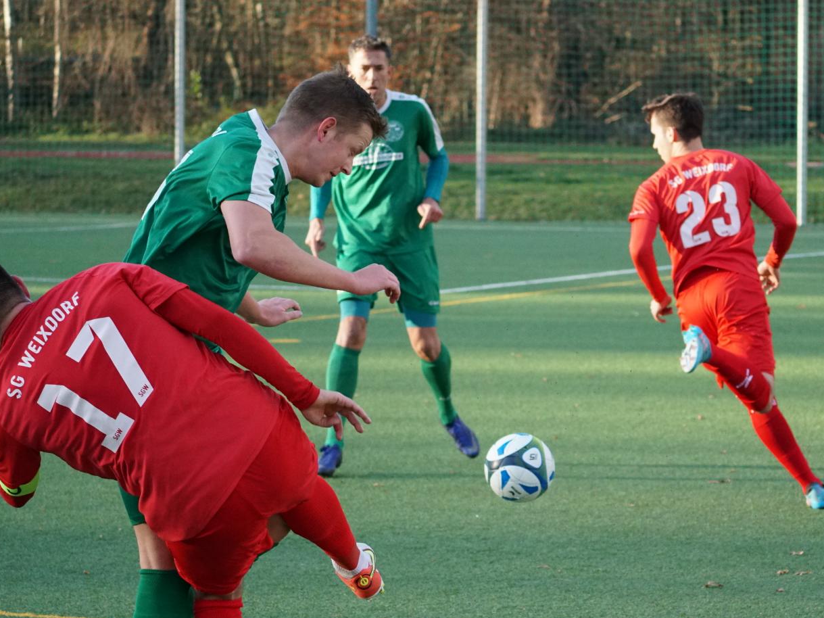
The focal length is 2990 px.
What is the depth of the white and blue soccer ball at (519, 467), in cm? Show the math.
Opposite edges: (484, 467), (555, 467)
Real span ≈ 25.0 cm
Span in pixels = 555 − 484 = 71 px
Depth = focal length × real span / span in pixels = 2990 × 25.0 / 71 = 1052.8 cm
